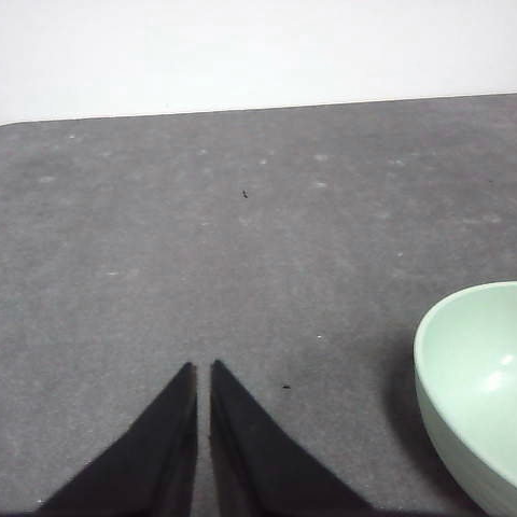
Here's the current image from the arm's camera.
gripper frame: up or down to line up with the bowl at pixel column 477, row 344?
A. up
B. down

B.

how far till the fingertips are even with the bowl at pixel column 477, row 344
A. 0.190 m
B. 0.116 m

B.

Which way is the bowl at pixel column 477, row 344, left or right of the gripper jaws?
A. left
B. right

B.

